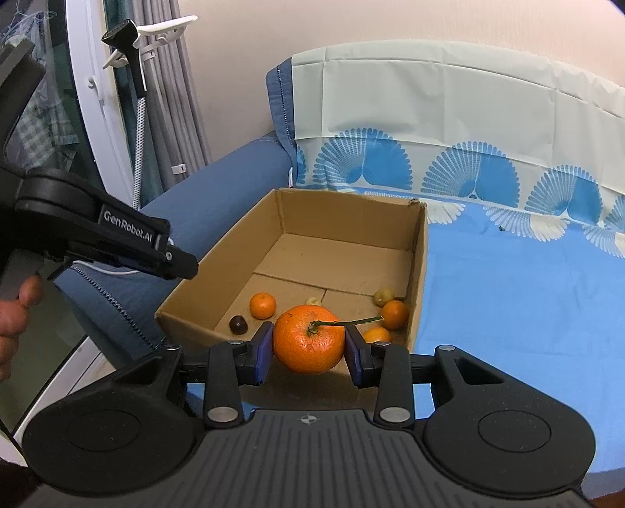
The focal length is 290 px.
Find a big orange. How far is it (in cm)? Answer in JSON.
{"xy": [307, 351], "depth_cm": 11.8}
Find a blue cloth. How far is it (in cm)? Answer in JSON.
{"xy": [205, 205], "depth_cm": 49.6}
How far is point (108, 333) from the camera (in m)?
0.298
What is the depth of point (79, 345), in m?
0.852
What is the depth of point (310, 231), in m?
0.568
